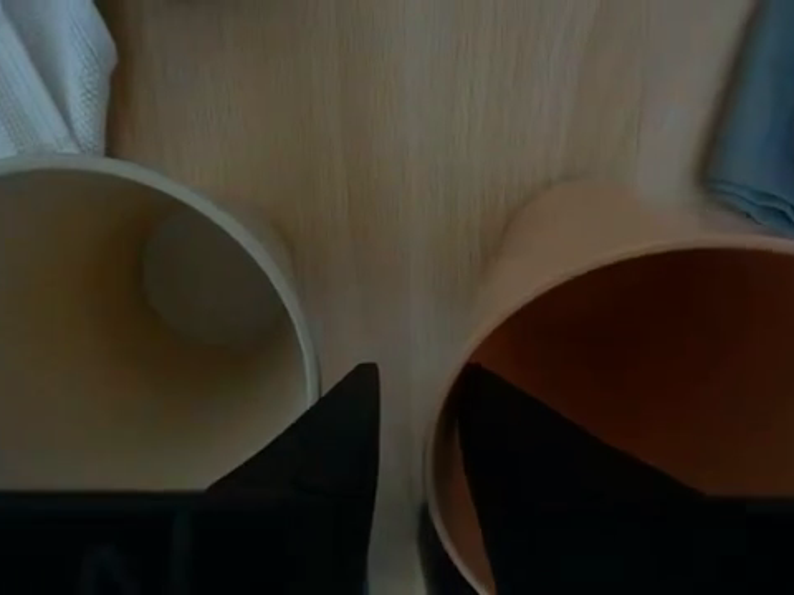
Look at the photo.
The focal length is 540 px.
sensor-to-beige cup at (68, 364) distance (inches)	5
